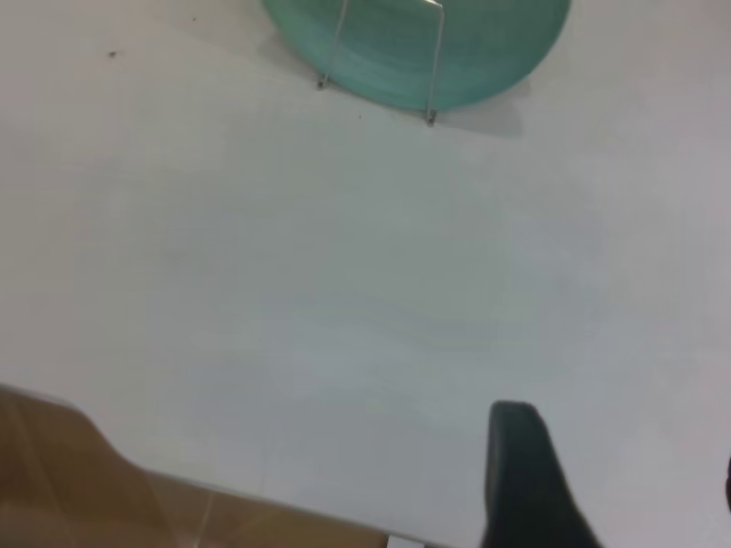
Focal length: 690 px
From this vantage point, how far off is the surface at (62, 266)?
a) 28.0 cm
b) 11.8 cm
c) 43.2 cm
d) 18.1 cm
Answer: c
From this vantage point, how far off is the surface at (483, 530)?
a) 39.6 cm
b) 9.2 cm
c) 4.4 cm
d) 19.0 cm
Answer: a
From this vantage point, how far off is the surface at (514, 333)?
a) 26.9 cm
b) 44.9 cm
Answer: b
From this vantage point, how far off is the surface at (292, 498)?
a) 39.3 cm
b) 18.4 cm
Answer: a
